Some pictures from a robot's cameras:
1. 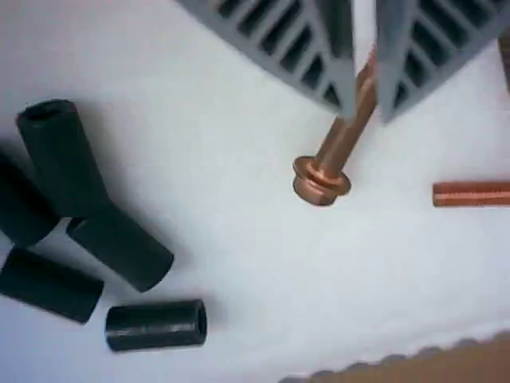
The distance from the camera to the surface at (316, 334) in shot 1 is 8.4 inches.
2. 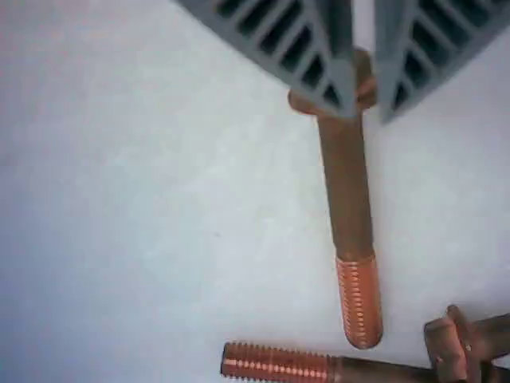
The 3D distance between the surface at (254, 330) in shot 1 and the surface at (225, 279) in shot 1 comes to 1.4 inches.
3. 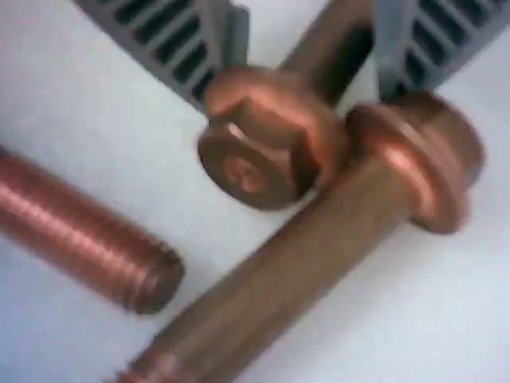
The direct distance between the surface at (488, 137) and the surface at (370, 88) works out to 1.9 inches.
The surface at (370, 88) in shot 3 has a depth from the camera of 5.0 inches.
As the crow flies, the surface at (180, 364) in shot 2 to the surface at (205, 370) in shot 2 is 0.4 inches.
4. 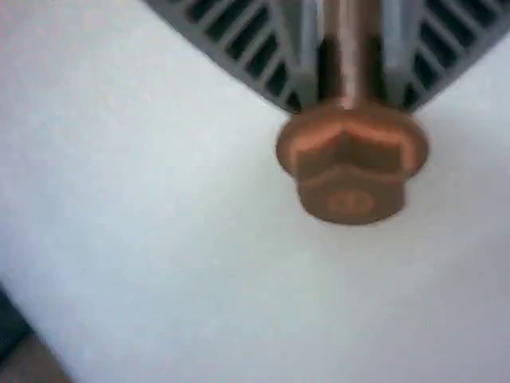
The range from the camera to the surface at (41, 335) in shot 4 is 6.1 inches.
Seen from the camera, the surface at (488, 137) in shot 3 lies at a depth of 5.3 inches.
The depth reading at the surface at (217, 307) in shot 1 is 8.6 inches.
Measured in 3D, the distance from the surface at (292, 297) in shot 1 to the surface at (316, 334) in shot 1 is 1.0 inches.
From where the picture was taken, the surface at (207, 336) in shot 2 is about 6.0 inches away.
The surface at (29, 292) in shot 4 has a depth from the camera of 5.8 inches.
